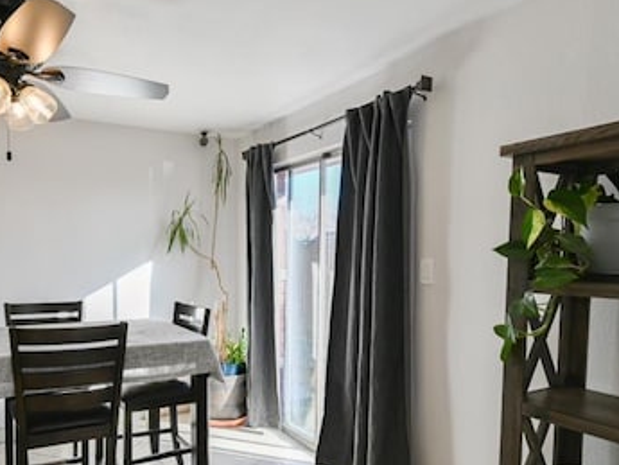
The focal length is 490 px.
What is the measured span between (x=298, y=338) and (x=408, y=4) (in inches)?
90.9

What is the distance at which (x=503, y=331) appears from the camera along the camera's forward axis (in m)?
1.56

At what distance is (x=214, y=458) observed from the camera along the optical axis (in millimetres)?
2977

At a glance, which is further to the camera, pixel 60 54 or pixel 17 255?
pixel 17 255

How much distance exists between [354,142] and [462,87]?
0.61 metres

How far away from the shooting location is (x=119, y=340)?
1850 millimetres

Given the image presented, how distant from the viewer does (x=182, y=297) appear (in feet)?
12.8

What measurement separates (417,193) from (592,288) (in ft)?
3.75

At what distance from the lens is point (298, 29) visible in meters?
2.32

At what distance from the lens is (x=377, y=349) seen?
242cm

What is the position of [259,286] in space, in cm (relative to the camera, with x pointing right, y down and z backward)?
(-39, 41, -362)

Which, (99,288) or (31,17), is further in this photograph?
(99,288)

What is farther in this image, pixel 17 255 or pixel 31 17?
pixel 17 255

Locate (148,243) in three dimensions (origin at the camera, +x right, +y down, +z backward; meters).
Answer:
(-1.30, 0.09, -3.76)

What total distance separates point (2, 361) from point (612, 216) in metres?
2.11

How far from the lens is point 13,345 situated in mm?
1641

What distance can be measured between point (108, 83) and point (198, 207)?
2.03 metres

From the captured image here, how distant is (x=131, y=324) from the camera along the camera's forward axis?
259cm

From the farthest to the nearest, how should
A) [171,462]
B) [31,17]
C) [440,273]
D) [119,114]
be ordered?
[119,114] → [171,462] → [440,273] → [31,17]

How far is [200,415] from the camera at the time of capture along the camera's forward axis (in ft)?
7.32

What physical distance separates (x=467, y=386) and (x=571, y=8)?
4.90 feet

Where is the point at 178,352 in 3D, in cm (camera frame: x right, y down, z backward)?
(-61, 56, -215)

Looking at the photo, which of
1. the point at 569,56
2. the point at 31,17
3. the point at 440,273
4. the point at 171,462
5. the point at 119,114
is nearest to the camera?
the point at 31,17
